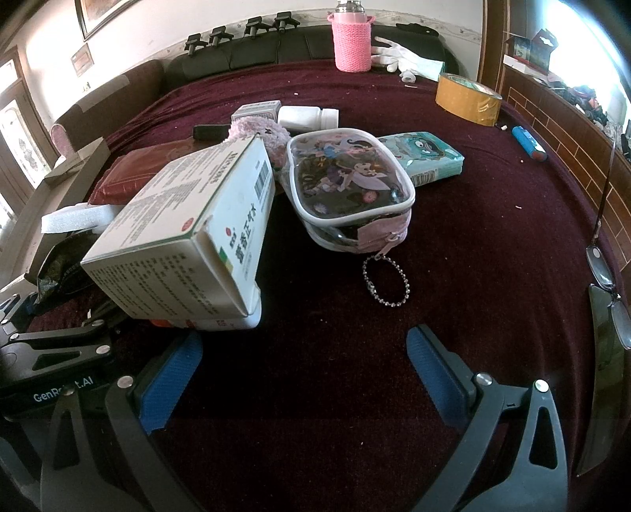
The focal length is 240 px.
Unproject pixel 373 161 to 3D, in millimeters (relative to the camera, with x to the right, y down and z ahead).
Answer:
(43, -59, 136)

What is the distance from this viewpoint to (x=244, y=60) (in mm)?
1033

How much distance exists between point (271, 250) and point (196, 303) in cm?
6.9

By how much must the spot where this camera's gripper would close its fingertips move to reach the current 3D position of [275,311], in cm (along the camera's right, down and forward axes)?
(-1.6, -0.9, -0.7)

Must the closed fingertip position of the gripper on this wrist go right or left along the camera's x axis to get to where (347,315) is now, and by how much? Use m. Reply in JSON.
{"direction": "right", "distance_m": 0.021}

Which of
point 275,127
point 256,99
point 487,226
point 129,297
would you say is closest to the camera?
point 129,297

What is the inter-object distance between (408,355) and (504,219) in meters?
0.14

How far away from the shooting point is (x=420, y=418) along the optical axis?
83 mm

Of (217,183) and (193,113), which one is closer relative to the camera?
(217,183)

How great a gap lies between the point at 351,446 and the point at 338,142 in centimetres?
17.7

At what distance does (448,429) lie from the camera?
0.249ft

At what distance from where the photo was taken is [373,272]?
129 millimetres

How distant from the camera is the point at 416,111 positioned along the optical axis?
251 mm

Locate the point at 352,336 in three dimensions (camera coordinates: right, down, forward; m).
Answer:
(0.024, 0.037, 0.110)

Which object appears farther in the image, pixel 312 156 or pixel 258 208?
pixel 312 156

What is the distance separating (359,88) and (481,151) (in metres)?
0.22

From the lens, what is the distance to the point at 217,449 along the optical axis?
83 millimetres

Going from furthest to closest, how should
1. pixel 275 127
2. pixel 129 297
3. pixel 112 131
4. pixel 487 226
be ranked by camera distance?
pixel 112 131 > pixel 275 127 > pixel 487 226 > pixel 129 297

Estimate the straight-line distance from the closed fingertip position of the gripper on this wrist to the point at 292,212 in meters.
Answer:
0.07

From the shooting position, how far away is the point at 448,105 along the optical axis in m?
0.25

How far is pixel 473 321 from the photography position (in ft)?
0.34

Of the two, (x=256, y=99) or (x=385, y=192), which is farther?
(x=256, y=99)

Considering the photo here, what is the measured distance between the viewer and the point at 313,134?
0.16 metres

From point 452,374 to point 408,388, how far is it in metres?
0.03

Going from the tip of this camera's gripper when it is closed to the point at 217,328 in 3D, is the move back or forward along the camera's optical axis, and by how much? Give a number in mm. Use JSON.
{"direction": "back", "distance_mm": 26}

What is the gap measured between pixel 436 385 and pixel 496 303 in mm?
75

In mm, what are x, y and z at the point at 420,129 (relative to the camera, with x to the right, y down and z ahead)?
(130, -142, 219)
